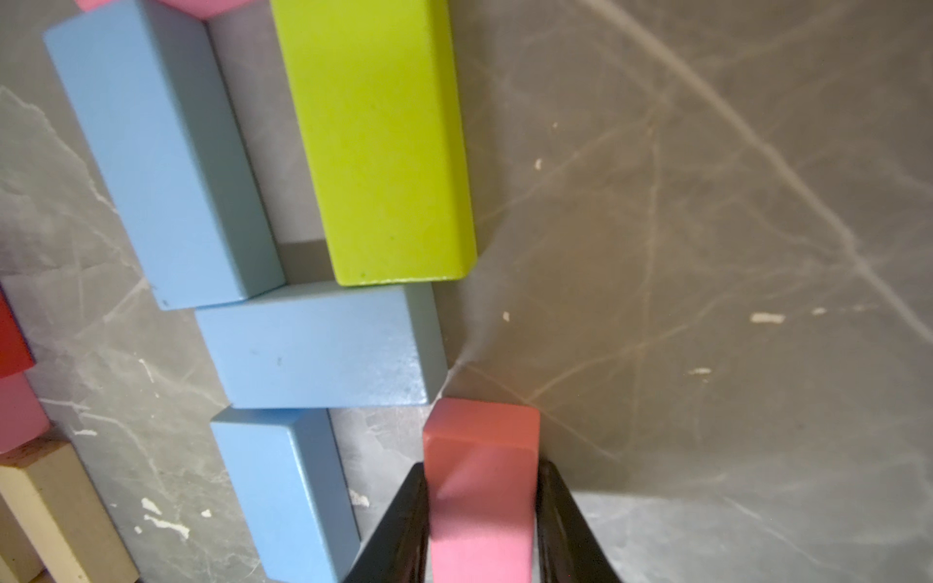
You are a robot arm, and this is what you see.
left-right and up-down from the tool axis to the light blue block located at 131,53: left: 73 mm, then up: 99 mm
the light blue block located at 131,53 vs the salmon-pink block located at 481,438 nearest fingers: the salmon-pink block
